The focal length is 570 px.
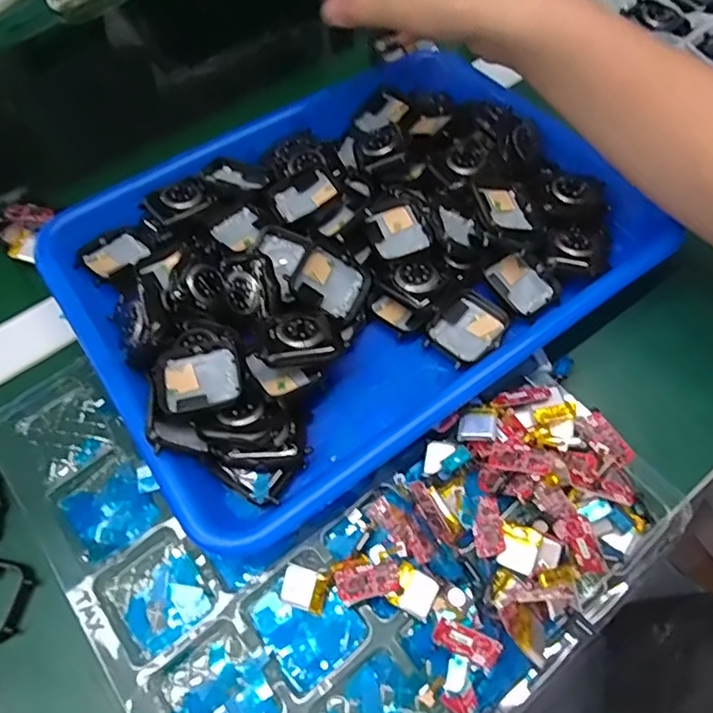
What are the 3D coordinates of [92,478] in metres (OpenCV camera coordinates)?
(-0.143, 0.066, 0.307)

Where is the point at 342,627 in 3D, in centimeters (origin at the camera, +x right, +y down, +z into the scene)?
(-0.6, 12.6, 26.5)

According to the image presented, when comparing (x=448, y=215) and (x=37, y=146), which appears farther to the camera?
(x=37, y=146)

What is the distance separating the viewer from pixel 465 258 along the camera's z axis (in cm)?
33.5

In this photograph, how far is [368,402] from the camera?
31.0 centimetres

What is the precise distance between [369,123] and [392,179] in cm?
7.8

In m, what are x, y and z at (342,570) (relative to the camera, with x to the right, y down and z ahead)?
(-0.007, 0.100, 0.267)

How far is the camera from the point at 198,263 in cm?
32.1

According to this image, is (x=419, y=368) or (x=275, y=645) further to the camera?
(x=419, y=368)

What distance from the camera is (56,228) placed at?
1.102 feet

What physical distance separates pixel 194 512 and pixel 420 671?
0.411ft

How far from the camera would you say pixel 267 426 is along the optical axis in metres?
0.283

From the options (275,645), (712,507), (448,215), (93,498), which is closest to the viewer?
(275,645)

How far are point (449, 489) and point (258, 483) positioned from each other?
0.095 m

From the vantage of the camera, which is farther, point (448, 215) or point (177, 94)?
point (177, 94)

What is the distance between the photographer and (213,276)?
1.066 feet

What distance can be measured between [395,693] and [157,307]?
22.2 centimetres

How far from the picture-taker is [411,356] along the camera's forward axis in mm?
318

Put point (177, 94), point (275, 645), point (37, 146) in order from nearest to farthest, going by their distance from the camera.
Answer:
point (275, 645) → point (177, 94) → point (37, 146)

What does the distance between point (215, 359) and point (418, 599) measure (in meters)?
0.153

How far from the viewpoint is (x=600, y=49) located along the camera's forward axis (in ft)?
0.893

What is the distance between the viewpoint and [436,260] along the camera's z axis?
1.072 ft

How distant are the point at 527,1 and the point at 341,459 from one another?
0.244 metres
